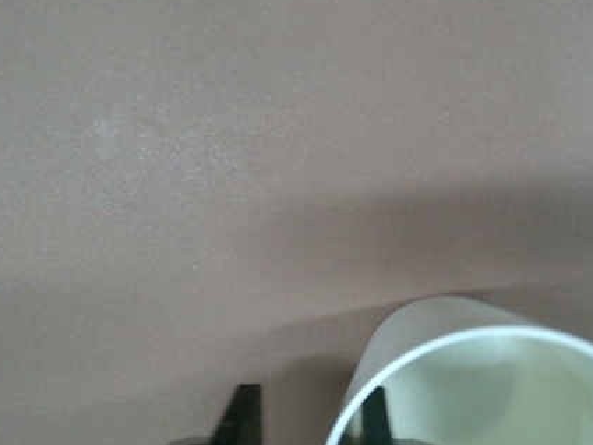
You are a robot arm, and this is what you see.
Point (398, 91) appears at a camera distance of 7.2 in.
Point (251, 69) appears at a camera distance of 7.4 in.
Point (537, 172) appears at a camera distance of 7.1 in.
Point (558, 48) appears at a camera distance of 7.0 in.
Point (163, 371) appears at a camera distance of 7.8 in.
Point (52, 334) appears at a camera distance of 8.0 in.
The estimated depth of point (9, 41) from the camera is 7.8 in.
